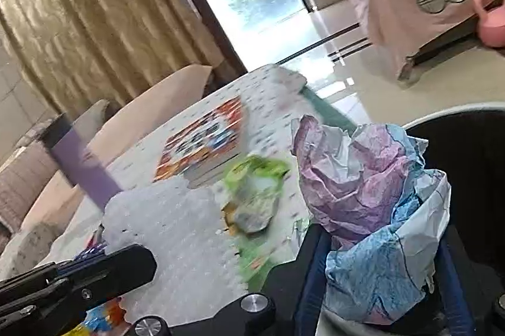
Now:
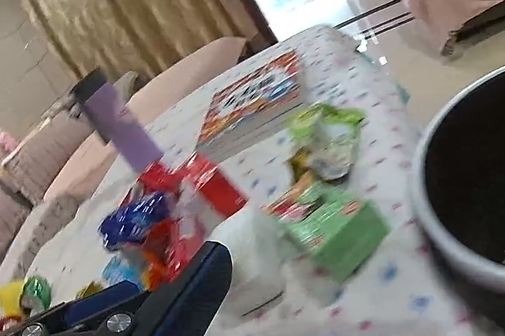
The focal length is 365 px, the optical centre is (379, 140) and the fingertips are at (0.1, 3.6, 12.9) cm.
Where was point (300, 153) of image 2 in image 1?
[228, 207]
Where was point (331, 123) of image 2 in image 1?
[258, 176]
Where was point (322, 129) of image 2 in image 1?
[250, 182]
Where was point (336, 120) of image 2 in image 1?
[264, 173]
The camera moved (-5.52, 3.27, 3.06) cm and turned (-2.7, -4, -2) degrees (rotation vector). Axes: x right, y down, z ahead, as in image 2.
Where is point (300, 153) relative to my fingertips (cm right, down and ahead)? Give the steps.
Same point in image 1: (228, 207)
Lens distortion: too large to triangulate
Estimated depth ≈ 28.8 cm
Right of the camera = (x − centre x) × depth / focal length = (300 − 379) × 28.8 / 365 = -6.2 cm
Down from the camera = (y − centre y) × depth / focal length = (153 − 140) × 28.8 / 365 = 1.0 cm
Offset = (right, down, depth) − fingertips = (-6.2, 1.0, 28.8) − (0.1, 3.6, 12.9) = (-6.3, -2.6, 15.9) cm
Between the fingers? no
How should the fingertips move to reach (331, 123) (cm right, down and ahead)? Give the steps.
Same point in image 1: (258, 176)
Lens distortion: too large to triangulate
Estimated depth ≈ 34.6 cm
Right of the camera = (x − centre x) × depth / focal length = (331 − 379) × 34.6 / 365 = -4.6 cm
Down from the camera = (y − centre y) × depth / focal length = (123 − 140) × 34.6 / 365 = -1.6 cm
Offset = (right, down, depth) − fingertips = (-4.6, -1.6, 34.6) − (0.1, 3.6, 12.9) = (-4.7, -5.2, 21.7) cm
Between the fingers? no
